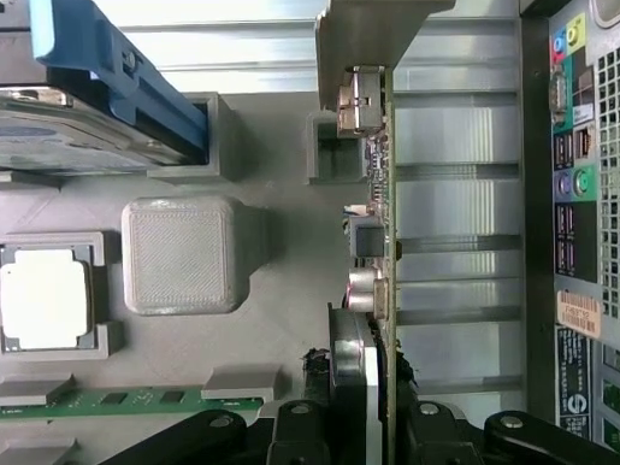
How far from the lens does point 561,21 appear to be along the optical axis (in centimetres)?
22.5

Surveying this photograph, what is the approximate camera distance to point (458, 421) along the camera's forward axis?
0.105 m

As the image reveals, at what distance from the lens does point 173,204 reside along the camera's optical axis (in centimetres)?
11.6

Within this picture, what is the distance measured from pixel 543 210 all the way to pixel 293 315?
0.144 m

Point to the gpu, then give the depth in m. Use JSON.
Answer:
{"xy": [387, 237], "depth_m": 0.127}

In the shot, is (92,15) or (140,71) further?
(140,71)

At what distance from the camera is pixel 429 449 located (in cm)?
8.8

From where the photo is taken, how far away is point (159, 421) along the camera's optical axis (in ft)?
0.851

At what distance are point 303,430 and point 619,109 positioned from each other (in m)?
0.179

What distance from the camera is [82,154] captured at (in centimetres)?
18.8

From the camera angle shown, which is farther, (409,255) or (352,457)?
(409,255)

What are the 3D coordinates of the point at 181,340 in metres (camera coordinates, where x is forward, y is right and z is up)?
(0.260, -0.070, -0.058)

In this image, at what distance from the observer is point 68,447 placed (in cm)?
25.7

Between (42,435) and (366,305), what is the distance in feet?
0.727

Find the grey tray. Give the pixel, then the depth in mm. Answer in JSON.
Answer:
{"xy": [275, 298], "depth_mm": 259}

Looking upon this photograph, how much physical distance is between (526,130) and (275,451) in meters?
0.213

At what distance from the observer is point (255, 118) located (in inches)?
10.07

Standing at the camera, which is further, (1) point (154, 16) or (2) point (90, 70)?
(1) point (154, 16)

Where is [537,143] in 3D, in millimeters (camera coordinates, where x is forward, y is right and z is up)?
(239, 118, 46)
